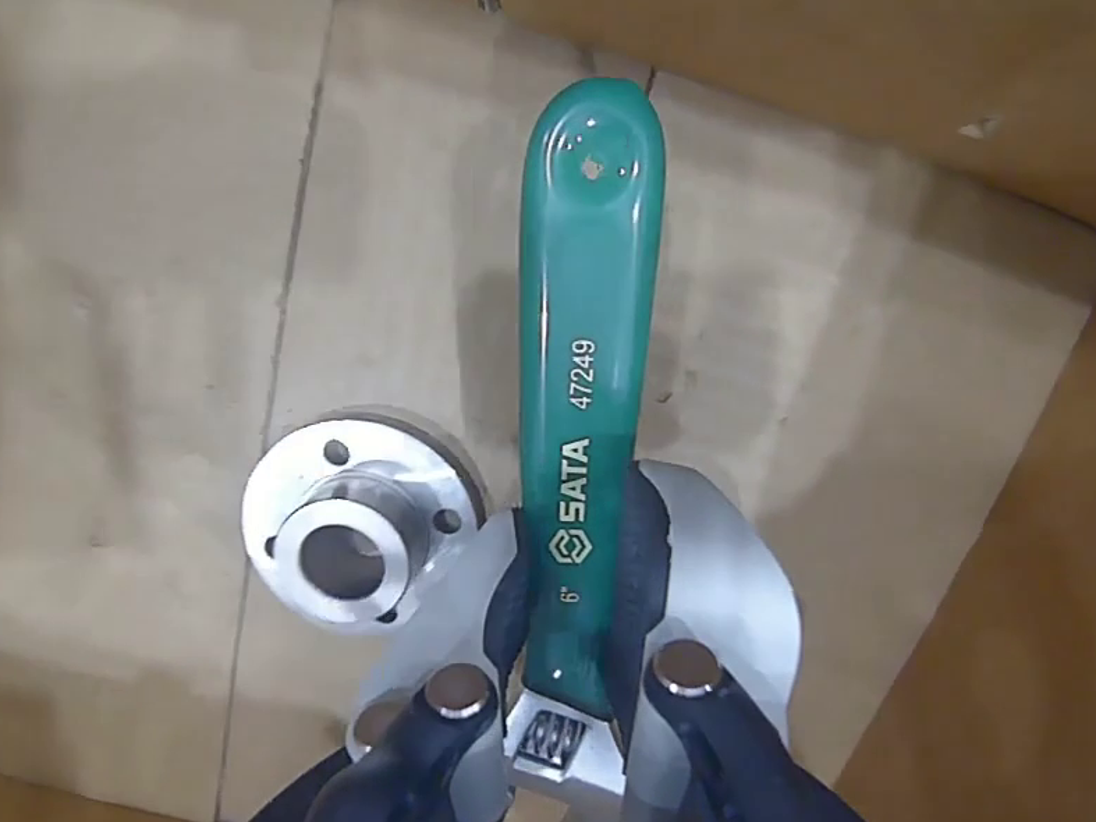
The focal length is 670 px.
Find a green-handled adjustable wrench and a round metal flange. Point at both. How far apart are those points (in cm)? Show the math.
Green-handled adjustable wrench: pixel (595, 165), depth ≈ 9.8 cm
Round metal flange: pixel (354, 513), depth ≈ 14.3 cm
Gap across the image ≈ 7.2 cm
Depth gap = 14.3 - 9.8 = 4.5 cm
Straight-line distance = √(gap across the image² + depth gap²) = √(7.2² + 4.5²) = 8.5 cm
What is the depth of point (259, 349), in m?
0.148
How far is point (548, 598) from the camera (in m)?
0.129
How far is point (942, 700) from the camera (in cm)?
16.1
